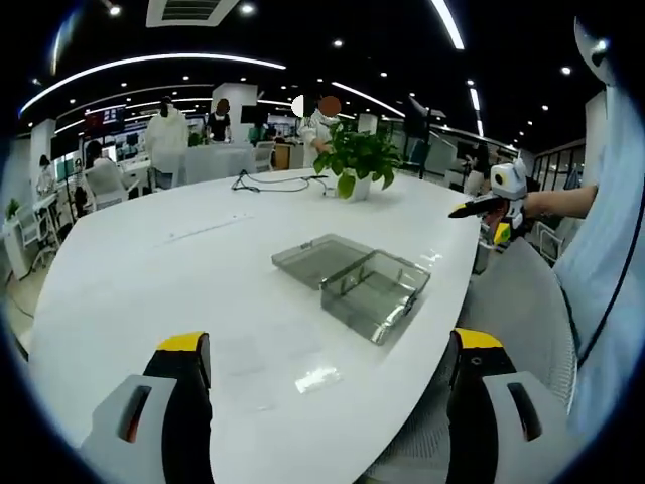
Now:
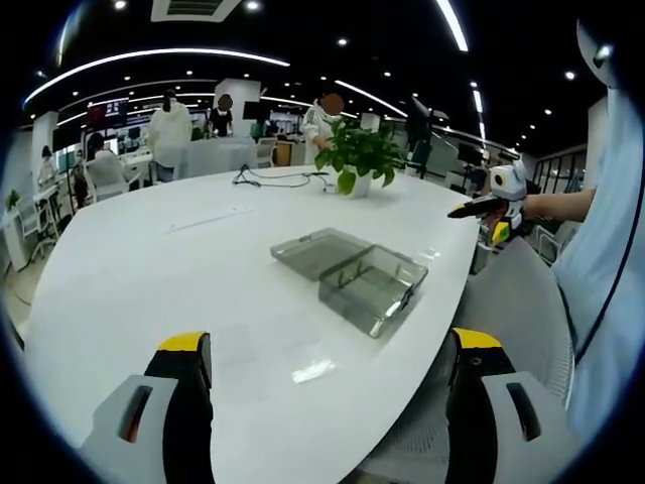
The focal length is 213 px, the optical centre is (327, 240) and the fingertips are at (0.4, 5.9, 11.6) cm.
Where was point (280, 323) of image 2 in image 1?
[283, 332]
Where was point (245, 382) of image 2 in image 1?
[249, 392]
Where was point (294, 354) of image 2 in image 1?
[297, 363]
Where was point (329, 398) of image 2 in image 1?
[333, 405]
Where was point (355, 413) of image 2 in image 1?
[360, 419]
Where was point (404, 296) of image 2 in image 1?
[408, 302]
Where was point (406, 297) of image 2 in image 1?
[410, 303]
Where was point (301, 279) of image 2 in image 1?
[303, 287]
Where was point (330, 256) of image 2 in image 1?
[331, 263]
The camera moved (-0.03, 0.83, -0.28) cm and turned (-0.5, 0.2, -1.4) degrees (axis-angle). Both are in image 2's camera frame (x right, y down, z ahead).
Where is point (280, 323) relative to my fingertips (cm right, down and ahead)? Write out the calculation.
In image 1: (283, 332)
Lens distortion: small
Corrected for the turn = (283, 332) rotated by (0.5, -0.2, 1.4) degrees = (280, 329)
Disparity in y = 329 - 323 = 6 px, too small to triangulate
Estimated depth ~ 26.5 cm
Right of the camera ~ -6.3 cm
Down from the camera ~ 11.1 cm
Offset = (right, down, depth) - fingertips = (-6.3, 11.1, 26.5) - (0.4, 5.9, 11.6) = (-6.7, 5.2, 14.9) cm
If I closed now, would that point be between the fingertips? no
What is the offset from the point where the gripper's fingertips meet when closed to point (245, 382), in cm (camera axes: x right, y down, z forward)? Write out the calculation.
In image 1: (249, 392)
Lens distortion: too large to triangulate
Estimated depth ~ 17.9 cm
Right of the camera ~ -8.8 cm
Down from the camera ~ 15.3 cm
Offset = (right, down, depth) - fingertips = (-8.8, 15.3, 17.9) - (0.4, 5.9, 11.6) = (-9.2, 9.4, 6.3) cm
If I closed now, would that point be between the fingertips? no
